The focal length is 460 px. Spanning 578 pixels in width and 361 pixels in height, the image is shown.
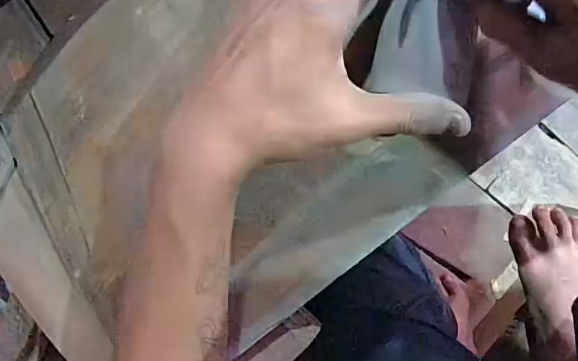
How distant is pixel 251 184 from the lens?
0.277m

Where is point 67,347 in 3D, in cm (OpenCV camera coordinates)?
(-20.1, 13.3, 34.8)

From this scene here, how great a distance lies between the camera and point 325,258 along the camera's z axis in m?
0.283

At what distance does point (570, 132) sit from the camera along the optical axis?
0.855 meters

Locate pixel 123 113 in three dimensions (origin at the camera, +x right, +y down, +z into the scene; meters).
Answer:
(-0.115, -0.047, 0.300)

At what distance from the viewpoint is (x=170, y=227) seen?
0.741ft

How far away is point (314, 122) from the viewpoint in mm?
218

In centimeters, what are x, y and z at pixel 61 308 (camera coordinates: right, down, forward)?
(-20.2, 9.8, 34.9)

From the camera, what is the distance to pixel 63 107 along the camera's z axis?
30.9cm

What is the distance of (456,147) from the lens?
26.1 centimetres

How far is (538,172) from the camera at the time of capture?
34.19 inches

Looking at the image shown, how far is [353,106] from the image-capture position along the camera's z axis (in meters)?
0.221
